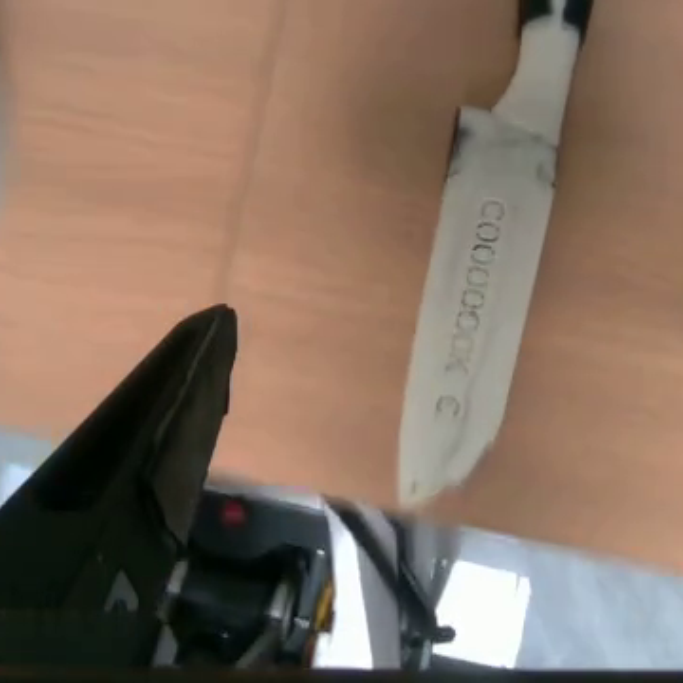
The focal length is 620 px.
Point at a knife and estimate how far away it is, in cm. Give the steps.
Position in the image: (477, 325)
Endpoints: (433, 244), (538, 264)
Size in pixels = sqrt((538 - 433)^2 + (264 - 244)^2) = 107 px
Real size: about 4.6 cm
Depth = focal length * real size / size in pixels = 620 * 4.6 / 107 = 26.7 cm
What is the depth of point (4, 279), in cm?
28.9
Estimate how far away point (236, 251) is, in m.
0.28
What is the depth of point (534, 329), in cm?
27.7
